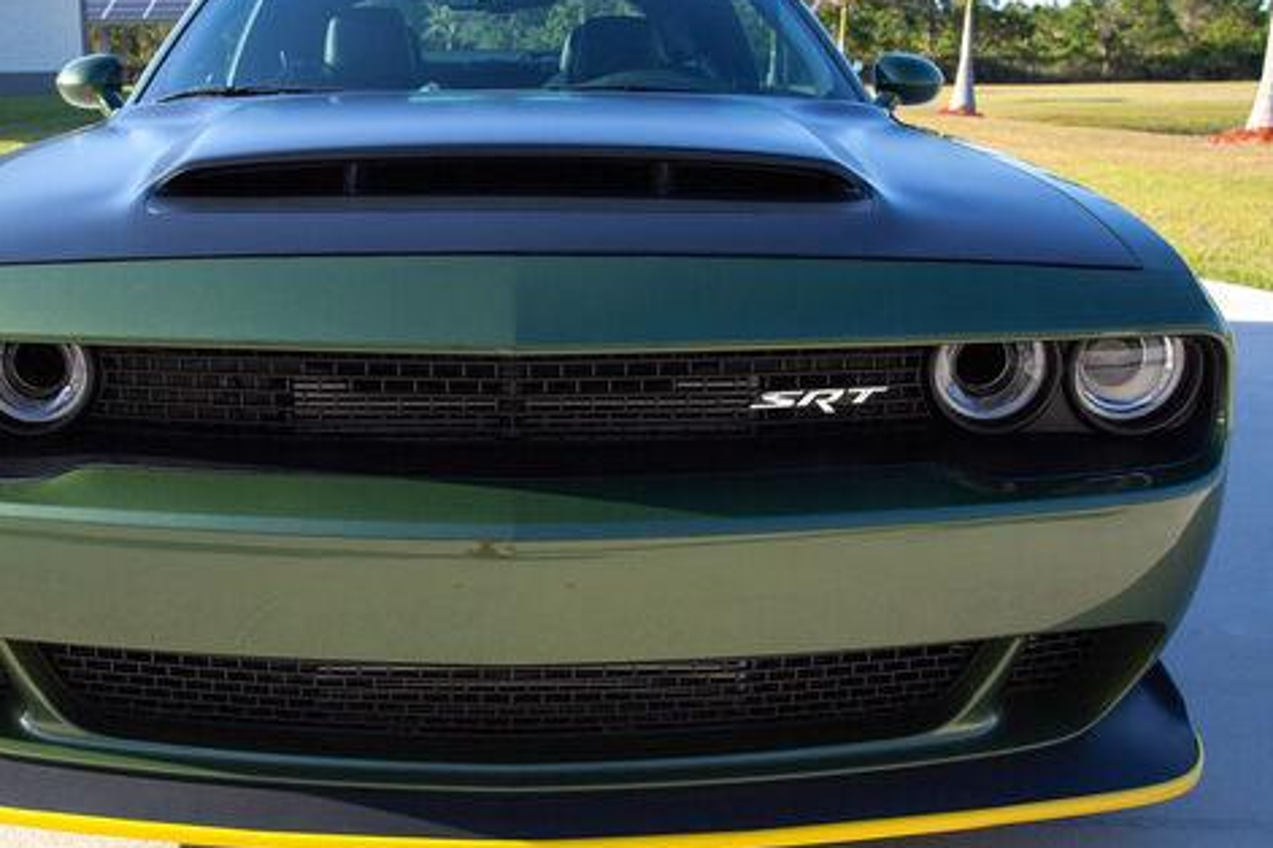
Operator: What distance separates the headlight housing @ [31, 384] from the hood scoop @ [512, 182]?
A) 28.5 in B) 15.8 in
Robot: A)
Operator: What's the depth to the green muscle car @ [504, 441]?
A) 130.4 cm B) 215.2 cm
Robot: B)
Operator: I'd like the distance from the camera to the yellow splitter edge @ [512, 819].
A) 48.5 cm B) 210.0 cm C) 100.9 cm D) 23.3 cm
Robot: B)
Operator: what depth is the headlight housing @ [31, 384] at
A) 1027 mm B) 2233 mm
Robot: B)
